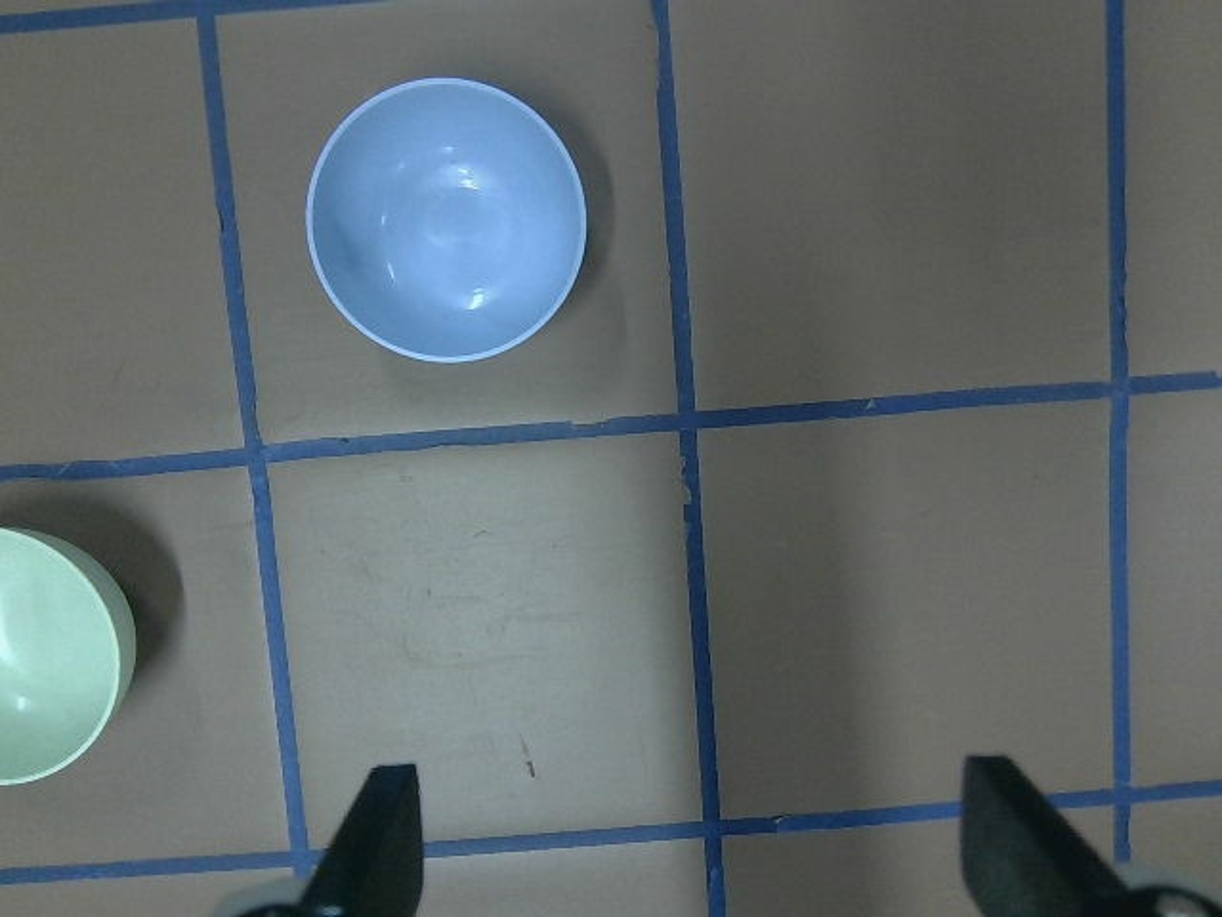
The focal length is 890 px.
- For my lab report, what is the width of the blue bowl at <443, 205>? [centimeters] Roughly is fine.
- around 14cm
- Report the depth value at the blue bowl at <443, 205>. [centimeters] Roughly is fine.
- around 47cm
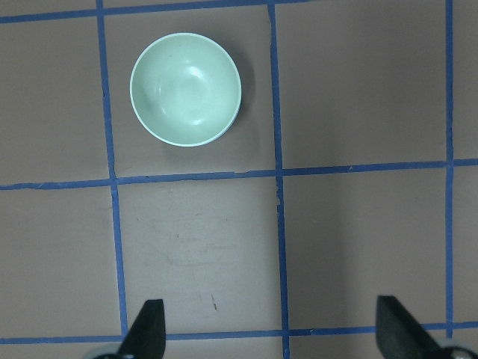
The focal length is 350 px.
- For my lab report, what is the width of the green bowl at <184, 84>? [centimeters] Roughly is fine.
- around 14cm
- Report the depth value at the green bowl at <184, 84>. [centimeters] Roughly is fine.
- around 48cm
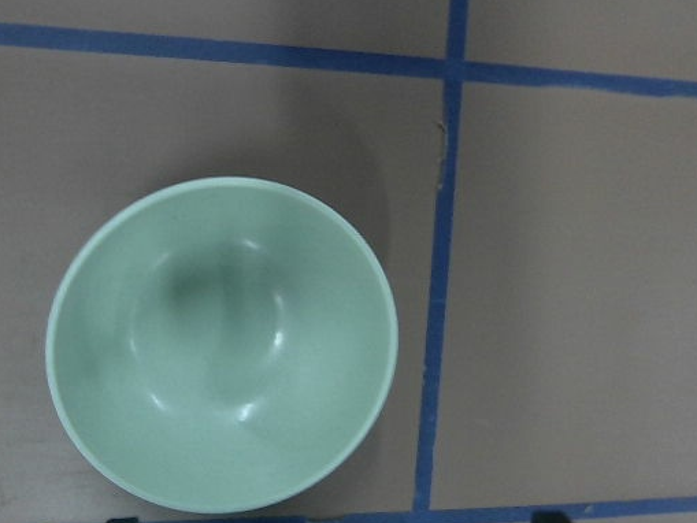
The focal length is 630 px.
- Report the depth value at the green bowl at <221, 329>. [centimeters] Roughly is fine.
- around 30cm
